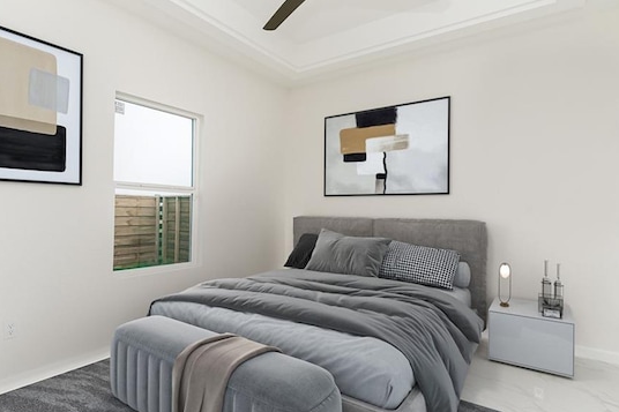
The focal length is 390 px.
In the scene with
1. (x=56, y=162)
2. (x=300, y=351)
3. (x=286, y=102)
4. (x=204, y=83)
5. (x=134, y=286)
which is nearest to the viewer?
(x=300, y=351)

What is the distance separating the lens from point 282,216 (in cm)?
472

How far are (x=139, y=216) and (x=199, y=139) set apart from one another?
0.92 metres

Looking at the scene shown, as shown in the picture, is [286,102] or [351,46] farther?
[286,102]

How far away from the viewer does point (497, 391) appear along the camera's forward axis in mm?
2451

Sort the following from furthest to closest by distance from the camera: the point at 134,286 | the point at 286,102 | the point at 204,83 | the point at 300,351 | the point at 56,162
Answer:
the point at 286,102
the point at 204,83
the point at 134,286
the point at 56,162
the point at 300,351

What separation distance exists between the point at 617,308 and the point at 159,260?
3678mm

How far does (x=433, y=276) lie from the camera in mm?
3065

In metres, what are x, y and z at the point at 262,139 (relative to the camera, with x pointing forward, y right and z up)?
(4.41, -0.54, 0.76)

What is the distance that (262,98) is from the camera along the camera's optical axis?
4.42m

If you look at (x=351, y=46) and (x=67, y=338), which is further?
(x=351, y=46)

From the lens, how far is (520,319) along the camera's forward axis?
9.19 feet

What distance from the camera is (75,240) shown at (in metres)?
2.69

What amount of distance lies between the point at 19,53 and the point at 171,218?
1688mm

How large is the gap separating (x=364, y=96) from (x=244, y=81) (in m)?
1.30

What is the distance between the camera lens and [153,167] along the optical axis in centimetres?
335

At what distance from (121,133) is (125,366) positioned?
187 cm

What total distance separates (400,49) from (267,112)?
1.60 m

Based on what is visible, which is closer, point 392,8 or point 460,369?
point 460,369

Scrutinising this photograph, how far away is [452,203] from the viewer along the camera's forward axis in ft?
12.0

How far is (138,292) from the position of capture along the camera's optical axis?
3.13 meters

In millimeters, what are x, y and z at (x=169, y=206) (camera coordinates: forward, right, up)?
(3521, -1298, 0)

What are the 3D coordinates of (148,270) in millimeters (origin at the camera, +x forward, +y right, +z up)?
(3233, -1373, -550)
